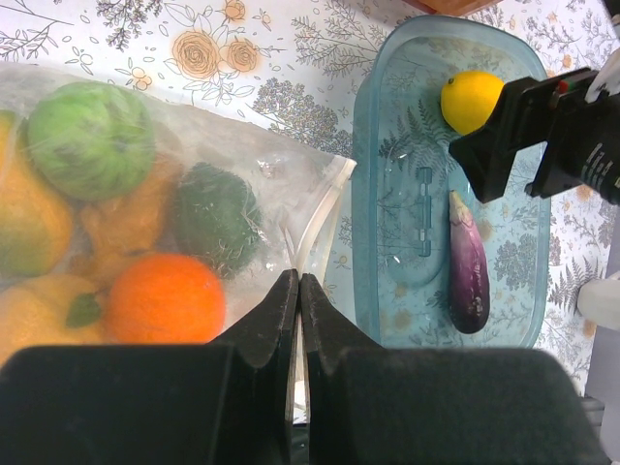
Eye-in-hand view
<question>A hand reaching in from which edge of the photo is less likely to knock the blue tray located at (405,174), right or left?
Options: left | right</question>
<answer>left</answer>
<question>Would lifting the blue tray located at (405,174) straight up in the picture leave it on the right side of the image?
Options: yes | no</question>
<answer>yes</answer>
<question>Moving your eyes downward from the top of the picture, which do you hit first: the lemon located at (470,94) or the eggplant?
Options: the lemon | the eggplant</question>
<answer>the lemon</answer>
